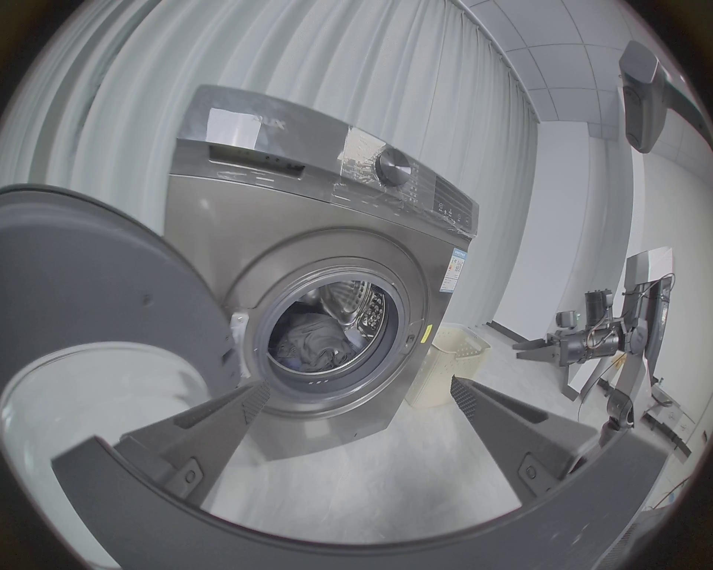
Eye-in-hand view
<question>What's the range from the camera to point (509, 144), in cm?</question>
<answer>120.5 cm</answer>
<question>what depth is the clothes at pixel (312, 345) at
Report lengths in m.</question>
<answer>0.501 m</answer>
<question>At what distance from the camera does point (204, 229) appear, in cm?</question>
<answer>19.5 cm</answer>
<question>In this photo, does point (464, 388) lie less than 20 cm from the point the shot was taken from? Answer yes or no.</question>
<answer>yes</answer>
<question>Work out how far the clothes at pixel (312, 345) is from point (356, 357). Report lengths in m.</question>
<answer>0.125 m</answer>
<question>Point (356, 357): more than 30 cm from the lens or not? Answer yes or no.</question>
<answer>yes</answer>
